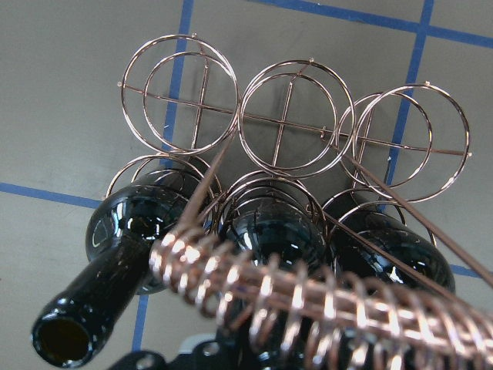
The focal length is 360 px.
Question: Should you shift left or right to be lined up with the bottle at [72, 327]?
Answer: left

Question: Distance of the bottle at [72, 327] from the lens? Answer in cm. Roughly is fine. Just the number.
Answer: 13

